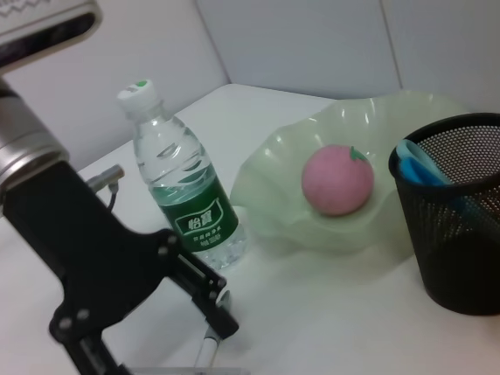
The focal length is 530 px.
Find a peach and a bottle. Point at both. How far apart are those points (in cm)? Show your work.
Peach: at (337, 180), depth: about 45.3 cm
Bottle: at (184, 201), depth: about 44.1 cm
Difference across the image: about 13.1 cm
Depth difference = 45.3 - 44.1 = 1.2 cm
Distance = sqrt(difference across the image^2 + depth difference^2) = sqrt(13.1^2 + 1.2^2) = 13.2 cm
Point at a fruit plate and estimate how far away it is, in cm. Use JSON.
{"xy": [277, 187], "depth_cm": 51.8}
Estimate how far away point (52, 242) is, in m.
0.288
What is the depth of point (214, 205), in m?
0.453
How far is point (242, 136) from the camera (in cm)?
72.4
